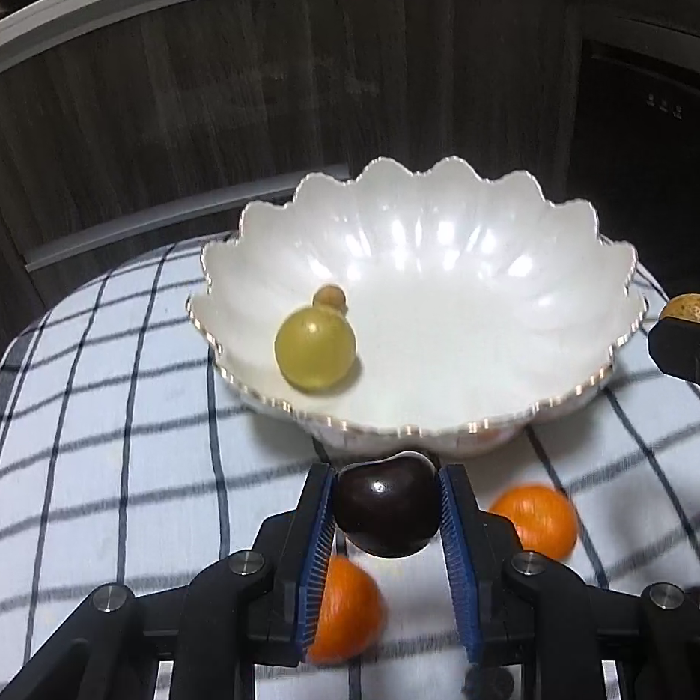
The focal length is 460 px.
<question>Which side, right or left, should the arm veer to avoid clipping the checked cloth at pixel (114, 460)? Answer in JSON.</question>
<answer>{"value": "right"}</answer>
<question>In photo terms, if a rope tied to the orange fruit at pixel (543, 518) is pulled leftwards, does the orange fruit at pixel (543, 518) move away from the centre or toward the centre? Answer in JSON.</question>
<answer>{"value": "toward the centre"}</answer>
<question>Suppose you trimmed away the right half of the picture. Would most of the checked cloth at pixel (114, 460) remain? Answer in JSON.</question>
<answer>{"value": "yes"}</answer>
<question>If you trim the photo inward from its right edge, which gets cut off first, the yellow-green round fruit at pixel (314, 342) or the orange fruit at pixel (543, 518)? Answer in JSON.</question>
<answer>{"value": "the orange fruit"}</answer>
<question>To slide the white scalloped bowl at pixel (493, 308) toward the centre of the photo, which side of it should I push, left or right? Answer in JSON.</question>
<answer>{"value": "right"}</answer>
